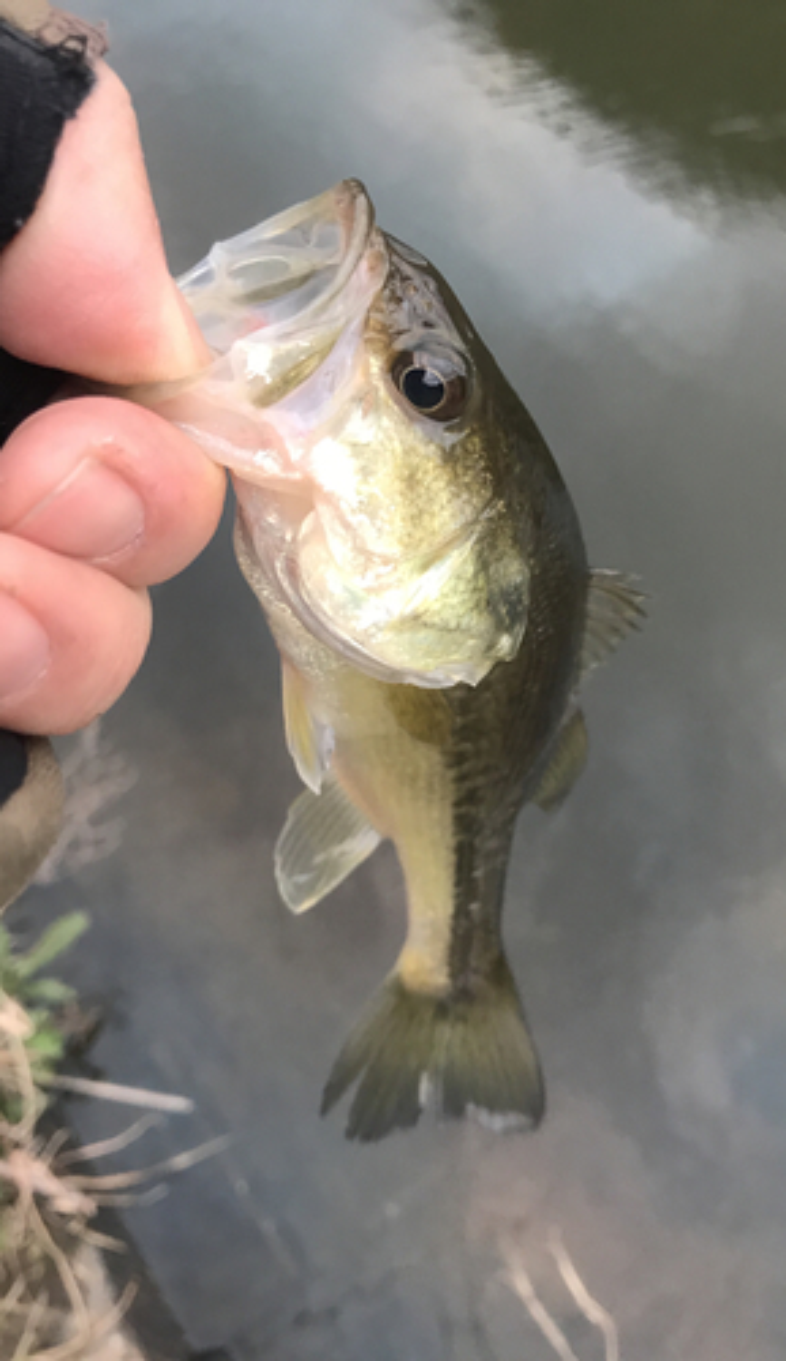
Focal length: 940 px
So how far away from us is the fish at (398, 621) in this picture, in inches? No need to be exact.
4 in
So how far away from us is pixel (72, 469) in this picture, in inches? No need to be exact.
3 in
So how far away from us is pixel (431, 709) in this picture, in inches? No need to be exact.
5 in
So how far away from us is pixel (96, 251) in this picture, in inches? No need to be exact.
3 in
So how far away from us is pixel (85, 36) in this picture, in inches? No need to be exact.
3 in
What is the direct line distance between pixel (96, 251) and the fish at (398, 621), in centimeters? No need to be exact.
5 cm
